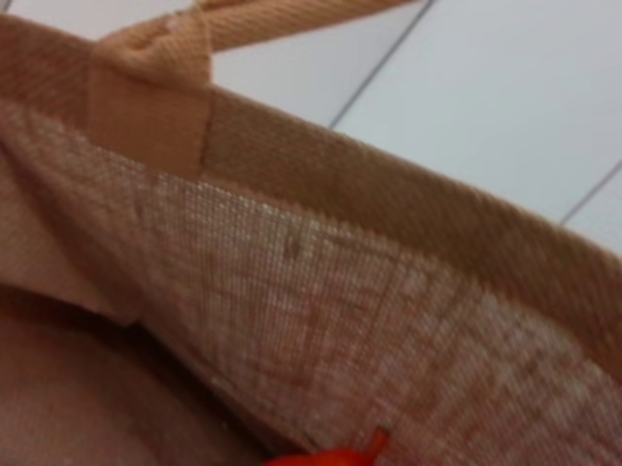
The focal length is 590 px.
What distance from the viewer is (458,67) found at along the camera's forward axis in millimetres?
569

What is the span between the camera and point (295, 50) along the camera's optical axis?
2.309 feet

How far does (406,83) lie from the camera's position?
2.036 ft

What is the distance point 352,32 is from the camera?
70.4cm

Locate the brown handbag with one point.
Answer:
[321, 292]

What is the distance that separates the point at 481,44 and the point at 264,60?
0.268 metres

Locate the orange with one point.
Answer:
[335,454]

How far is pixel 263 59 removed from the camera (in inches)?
27.75

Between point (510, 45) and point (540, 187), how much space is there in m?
0.143

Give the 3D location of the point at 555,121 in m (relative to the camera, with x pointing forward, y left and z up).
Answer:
(0.477, -0.191, 0.091)

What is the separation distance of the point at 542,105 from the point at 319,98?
326 mm

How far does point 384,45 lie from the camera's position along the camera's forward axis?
72.1 cm

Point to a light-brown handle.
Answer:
[156, 92]

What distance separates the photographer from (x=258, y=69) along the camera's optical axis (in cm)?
71.0

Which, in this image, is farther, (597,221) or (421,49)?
(421,49)

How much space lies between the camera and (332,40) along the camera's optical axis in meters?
0.701

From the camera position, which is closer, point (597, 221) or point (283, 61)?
point (597, 221)

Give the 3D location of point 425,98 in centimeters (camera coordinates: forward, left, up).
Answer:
(59.8, -10.9, 13.8)

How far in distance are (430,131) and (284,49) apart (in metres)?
0.225
